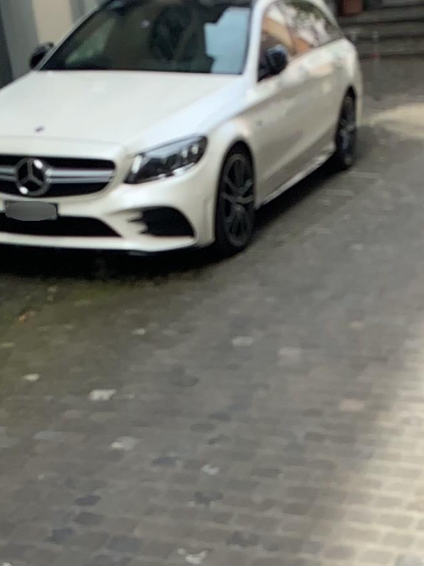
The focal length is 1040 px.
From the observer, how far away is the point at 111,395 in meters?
4.14

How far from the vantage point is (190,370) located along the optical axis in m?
4.32

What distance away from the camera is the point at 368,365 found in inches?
165

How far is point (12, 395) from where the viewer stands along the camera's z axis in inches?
168

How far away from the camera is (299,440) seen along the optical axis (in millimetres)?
3572

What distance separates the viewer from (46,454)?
3.66 meters

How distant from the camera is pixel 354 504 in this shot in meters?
3.10
